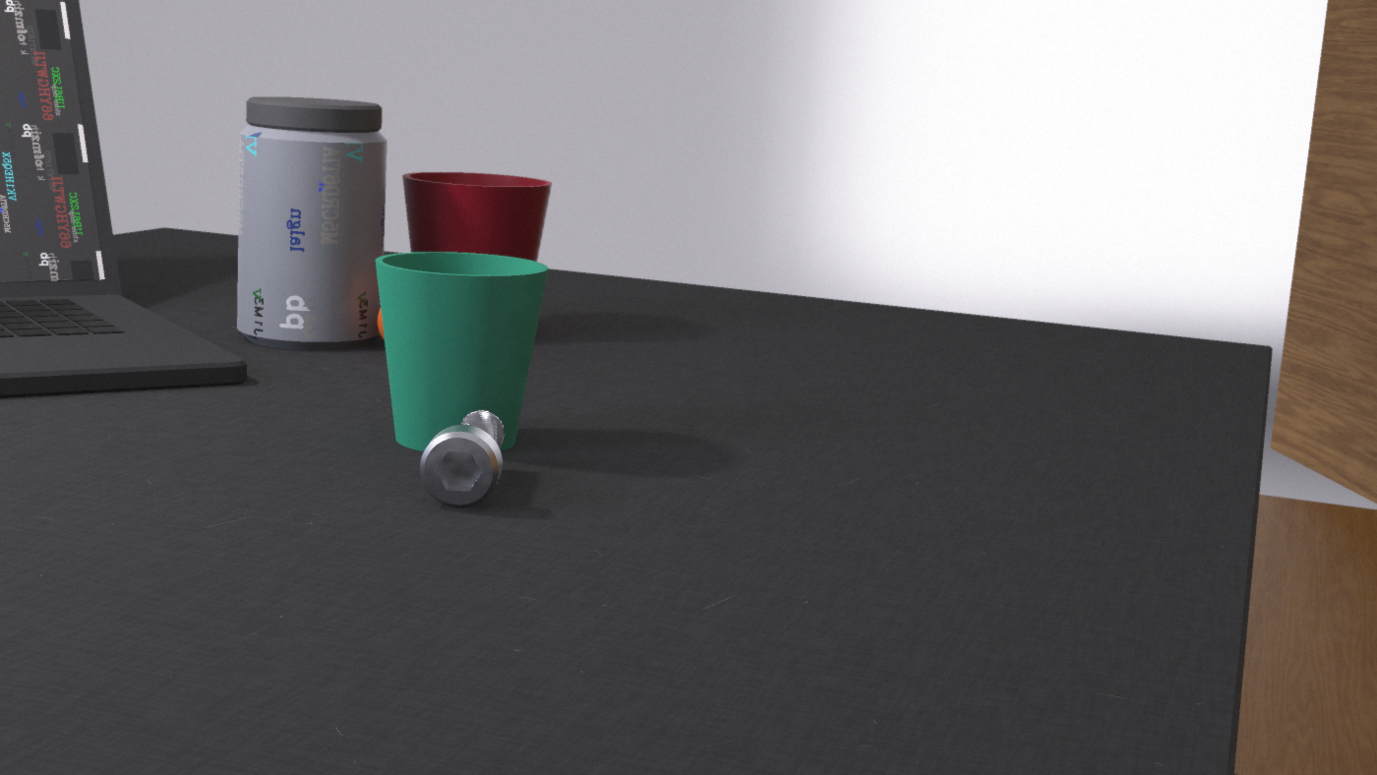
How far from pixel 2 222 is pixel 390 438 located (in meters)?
0.386

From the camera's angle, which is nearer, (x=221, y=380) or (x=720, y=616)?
(x=720, y=616)

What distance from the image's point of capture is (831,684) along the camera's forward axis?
0.542 m

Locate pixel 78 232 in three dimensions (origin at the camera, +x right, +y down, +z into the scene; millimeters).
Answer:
(-368, -93, 1090)

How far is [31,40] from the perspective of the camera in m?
1.111

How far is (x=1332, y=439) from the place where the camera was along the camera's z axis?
16.900 feet

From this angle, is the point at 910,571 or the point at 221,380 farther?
the point at 221,380

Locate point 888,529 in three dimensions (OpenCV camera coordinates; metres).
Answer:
(0.080, 0.056, 0.719)

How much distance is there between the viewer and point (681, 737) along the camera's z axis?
0.494 meters

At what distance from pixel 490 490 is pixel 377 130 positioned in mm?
379

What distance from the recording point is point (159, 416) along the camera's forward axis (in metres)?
0.834

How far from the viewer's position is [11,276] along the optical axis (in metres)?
1.061

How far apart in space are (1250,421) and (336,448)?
0.499 metres

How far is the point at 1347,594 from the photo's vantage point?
13.212ft

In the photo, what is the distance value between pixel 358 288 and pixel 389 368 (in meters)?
0.225

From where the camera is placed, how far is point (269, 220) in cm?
99.9

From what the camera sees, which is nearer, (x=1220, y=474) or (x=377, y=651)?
(x=377, y=651)
